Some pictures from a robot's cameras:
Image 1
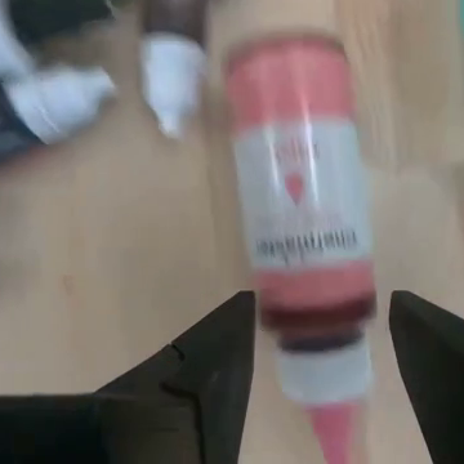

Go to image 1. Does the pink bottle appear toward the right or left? Right.
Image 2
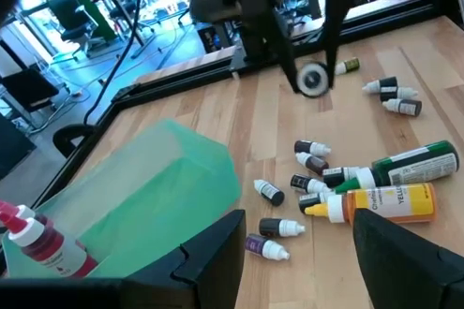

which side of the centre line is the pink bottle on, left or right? Left.
